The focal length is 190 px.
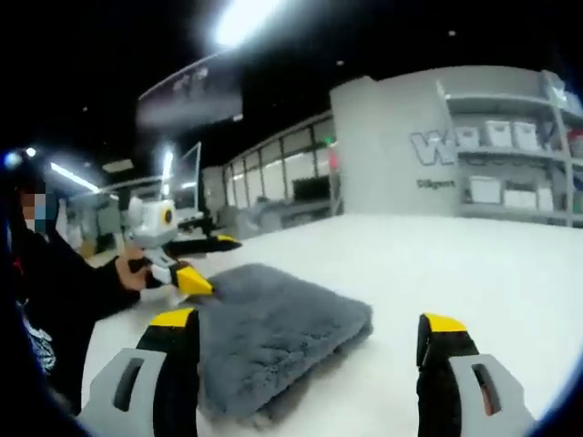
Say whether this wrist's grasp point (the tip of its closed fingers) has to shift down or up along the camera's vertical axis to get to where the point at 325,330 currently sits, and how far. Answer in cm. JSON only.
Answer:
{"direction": "down", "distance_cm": 2.4}

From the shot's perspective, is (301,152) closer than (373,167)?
No

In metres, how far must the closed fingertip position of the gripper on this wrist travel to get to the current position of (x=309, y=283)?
0.08

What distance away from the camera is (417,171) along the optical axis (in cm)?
217.8

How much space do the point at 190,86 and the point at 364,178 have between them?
252.7 cm

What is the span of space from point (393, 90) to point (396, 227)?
2589 millimetres

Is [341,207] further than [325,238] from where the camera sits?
Yes

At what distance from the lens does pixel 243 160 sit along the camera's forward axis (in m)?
5.55

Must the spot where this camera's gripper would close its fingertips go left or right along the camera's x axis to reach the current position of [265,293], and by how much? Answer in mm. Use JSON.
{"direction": "left", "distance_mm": 52}

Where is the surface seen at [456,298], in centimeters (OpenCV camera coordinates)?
(21.9, 10.2, 20.0)

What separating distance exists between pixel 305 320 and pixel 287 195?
4611 millimetres

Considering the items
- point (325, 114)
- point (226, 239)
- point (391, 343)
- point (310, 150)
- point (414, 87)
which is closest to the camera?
point (391, 343)

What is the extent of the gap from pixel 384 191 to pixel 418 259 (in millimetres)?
2406

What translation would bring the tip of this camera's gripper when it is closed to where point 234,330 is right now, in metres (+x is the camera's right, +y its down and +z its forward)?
(-0.071, 0.032, 0.013)

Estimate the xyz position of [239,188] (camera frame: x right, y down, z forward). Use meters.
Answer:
(-2.100, -1.276, 5.901)

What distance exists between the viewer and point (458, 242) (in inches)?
16.01

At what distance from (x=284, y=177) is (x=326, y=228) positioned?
4042 mm

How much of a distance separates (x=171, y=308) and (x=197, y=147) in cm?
52.5

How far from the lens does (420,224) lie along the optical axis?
0.68 m

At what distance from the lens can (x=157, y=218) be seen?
0.747 feet

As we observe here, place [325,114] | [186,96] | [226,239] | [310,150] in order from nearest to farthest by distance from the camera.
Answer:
[226,239] < [186,96] < [325,114] < [310,150]

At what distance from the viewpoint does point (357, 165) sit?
266.4cm

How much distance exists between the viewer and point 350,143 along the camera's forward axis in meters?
2.64

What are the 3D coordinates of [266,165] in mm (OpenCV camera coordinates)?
(-1019, -1681, 4957)

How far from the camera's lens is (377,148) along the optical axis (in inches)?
95.62

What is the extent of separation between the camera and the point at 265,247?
0.60 metres
